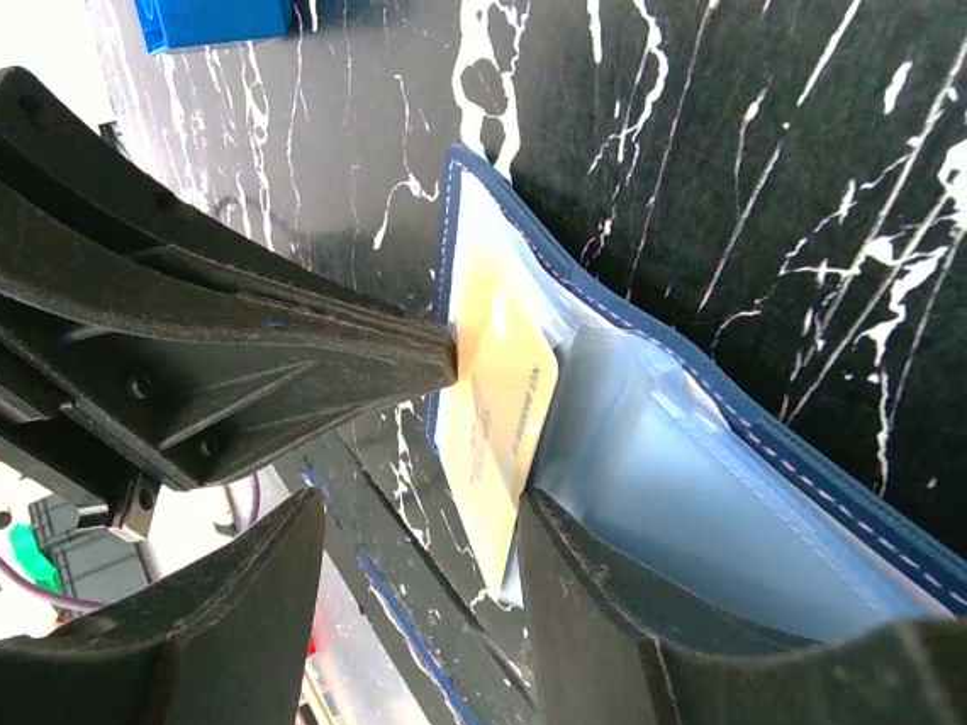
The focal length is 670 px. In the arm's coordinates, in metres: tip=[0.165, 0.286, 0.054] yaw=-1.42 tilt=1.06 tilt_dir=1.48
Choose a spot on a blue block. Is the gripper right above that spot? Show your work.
Blue block: pixel (173, 24)
Where the gripper would land: (495, 471)
Gap right in the picture: about -0.139 m
Gap up in the picture: about 0.080 m
Picture right, in the arm's axes = (cos(yaw), sin(yaw)) = (cos(-1.42), sin(-1.42)) = (0.150, -0.989)
Picture up, in the arm's axes = (-sin(yaw), cos(yaw)) = (0.989, 0.150)
Move = gap right * picture right + gap up * picture up = -0.139 * (0.150, -0.989) + 0.080 * (0.989, 0.150) = (0.058, 0.149) m
Target = tip + move = (0.165, 0.286) + (0.058, 0.149) = (0.223, 0.435) m
Distance to move = sqrt(0.058^2 + 0.149^2) = 0.160 m
Lined up (within 0.02 m)? 0.160 >= 0.02, so no
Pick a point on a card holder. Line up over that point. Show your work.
Card holder: pixel (679, 471)
Where the gripper would land: (495, 471)
Gap right in the picture: about 0.043 m
Gap up in the picture: about 0.032 m
Picture right, in the arm's axes = (cos(yaw), sin(yaw)) = (cos(-1.42), sin(-1.42)) = (0.150, -0.989)
Picture up, in the arm's axes = (-sin(yaw), cos(yaw)) = (0.989, 0.150)
Move = gap right * picture right + gap up * picture up = 0.043 * (0.150, -0.989) + 0.032 * (0.989, 0.150) = (0.038, -0.038) m
Target = tip + move = (0.165, 0.286) + (0.038, -0.038) = (0.203, 0.248) m
Distance to move = sqrt(0.038^2 + (-0.038)^2) = 0.054 m
Lined up before the move (within 0.02 m)? 0.054 >= 0.02, so no
